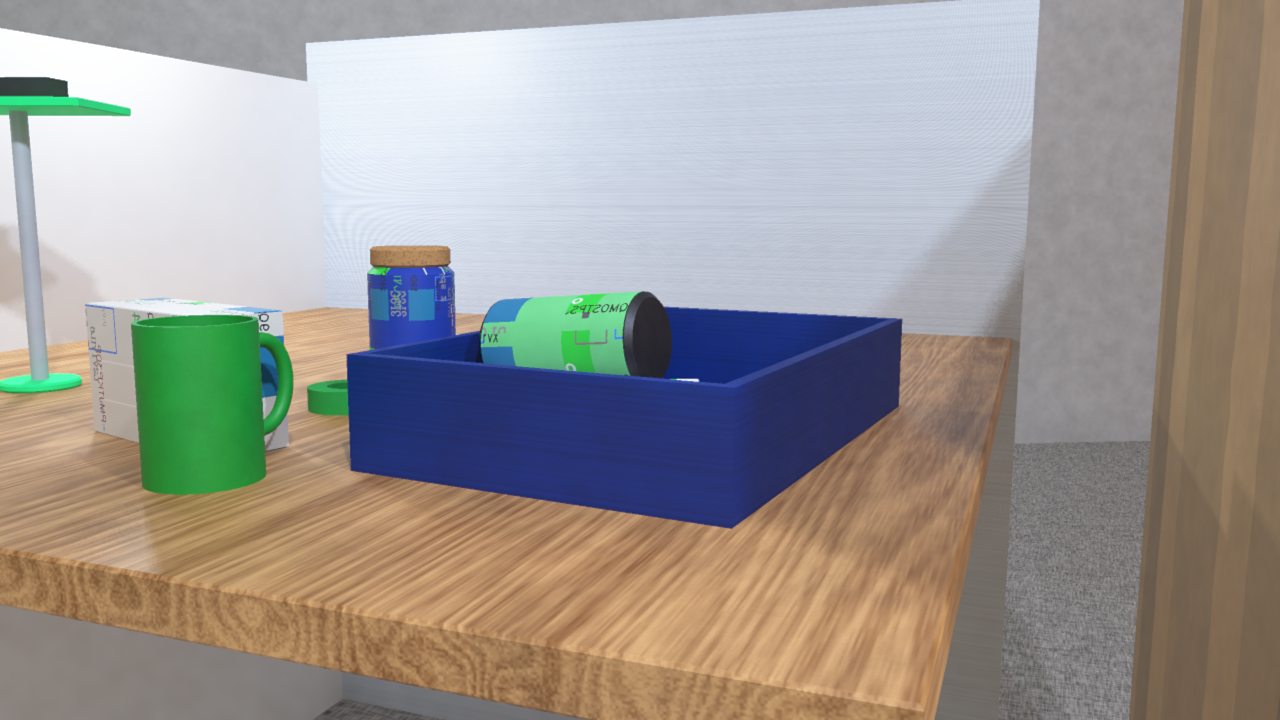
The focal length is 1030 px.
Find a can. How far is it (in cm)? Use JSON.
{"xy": [580, 334], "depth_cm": 67.9}
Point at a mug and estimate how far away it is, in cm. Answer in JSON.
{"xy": [204, 401], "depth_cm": 59.7}
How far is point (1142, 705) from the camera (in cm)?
123.6
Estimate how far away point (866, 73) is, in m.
1.363
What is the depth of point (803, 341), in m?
0.898
